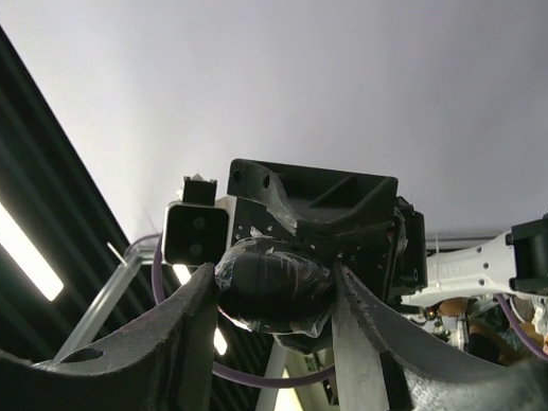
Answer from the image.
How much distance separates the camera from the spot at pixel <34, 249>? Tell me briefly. I'd say 2.09 m.
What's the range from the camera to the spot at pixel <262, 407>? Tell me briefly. Approximately 3.81 m.
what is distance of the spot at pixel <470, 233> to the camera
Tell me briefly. Approximately 0.78 m.
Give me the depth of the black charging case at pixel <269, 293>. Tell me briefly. 0.13 m from the camera.
